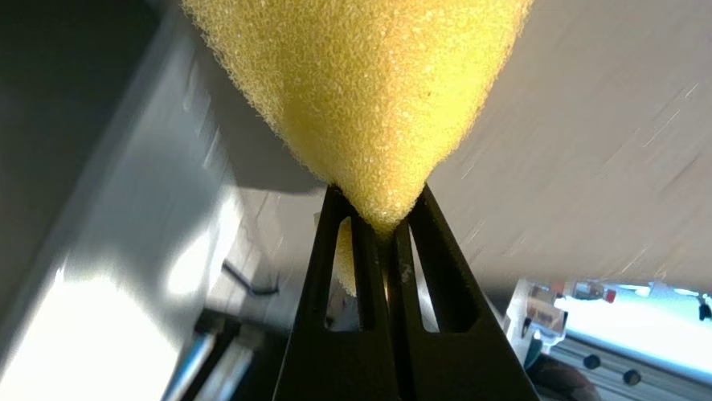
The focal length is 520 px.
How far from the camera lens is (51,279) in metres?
0.204

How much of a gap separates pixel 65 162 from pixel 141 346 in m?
0.100

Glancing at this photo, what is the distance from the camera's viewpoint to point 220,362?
0.530 metres

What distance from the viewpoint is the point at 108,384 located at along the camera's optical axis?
244 mm

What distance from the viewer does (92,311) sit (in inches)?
8.85

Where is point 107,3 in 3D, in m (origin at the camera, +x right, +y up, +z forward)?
(-0.116, 0.092, 0.236)

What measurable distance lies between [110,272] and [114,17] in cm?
11.7

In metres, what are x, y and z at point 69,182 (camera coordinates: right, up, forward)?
(-0.121, 0.007, 0.214)

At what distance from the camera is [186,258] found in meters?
0.268

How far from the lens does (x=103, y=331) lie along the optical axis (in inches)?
9.16

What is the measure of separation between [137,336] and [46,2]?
0.168 m

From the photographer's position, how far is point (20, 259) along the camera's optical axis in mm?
208

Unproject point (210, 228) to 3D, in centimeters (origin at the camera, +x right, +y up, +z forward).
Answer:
(-7.9, -1.5, 27.9)

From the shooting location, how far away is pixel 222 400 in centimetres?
48.7

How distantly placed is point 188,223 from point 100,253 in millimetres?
51

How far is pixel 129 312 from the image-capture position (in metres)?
0.244
